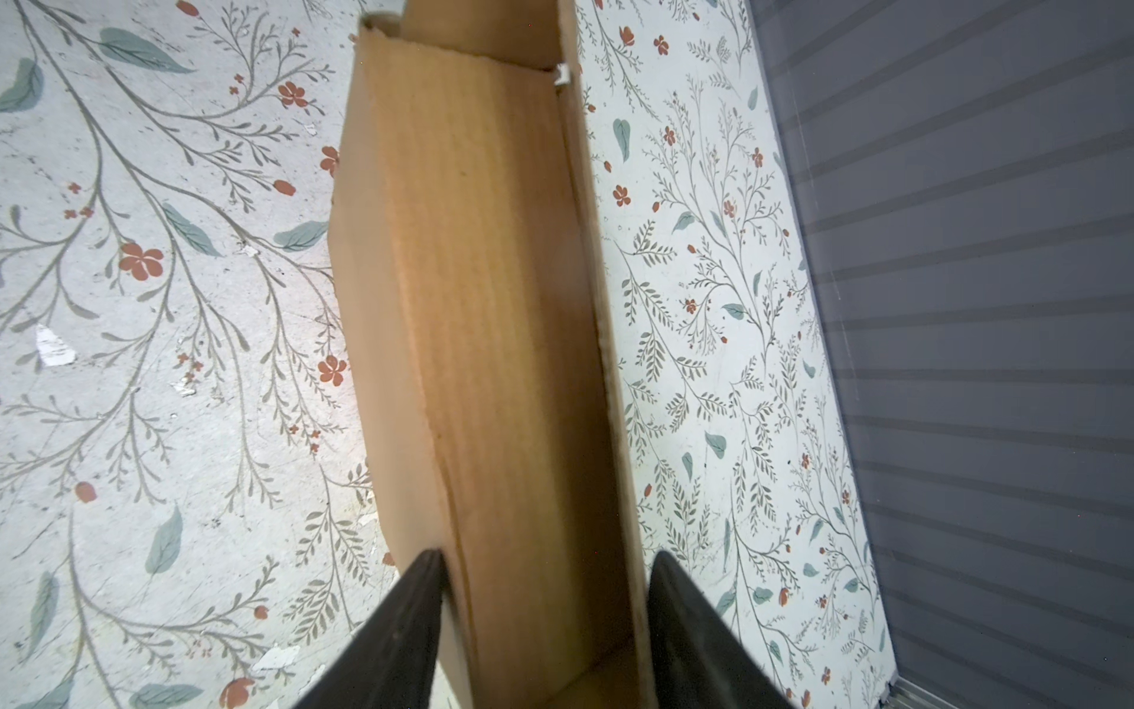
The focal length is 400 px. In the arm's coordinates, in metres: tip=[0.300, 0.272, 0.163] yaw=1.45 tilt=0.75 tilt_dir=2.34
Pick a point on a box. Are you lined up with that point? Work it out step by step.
Box: pixel (470, 289)
Spot straight below the gripper: (541, 573)
Offset right in the picture ≈ -0.019 m
Offset up in the picture ≈ 0.061 m
Picture right, in the arm's axes = (cos(yaw), sin(yaw)) = (cos(1.45), sin(1.45)) = (0.121, 0.993)
Picture up, in the arm's axes = (-sin(yaw), cos(yaw)) = (-0.993, 0.121)
Move = offset right · picture right + offset up · picture up = -0.019 · (0.121, 0.993) + 0.061 · (-0.993, 0.121) = (-0.063, -0.011) m
Target = tip + move = (0.300, 0.272) + (-0.063, -0.011) = (0.237, 0.261) m
Length of the move = √((-0.063)² + (-0.011)²) = 0.064 m
Lined up (within 0.02 m)? 0.064 ≥ 0.02, so no
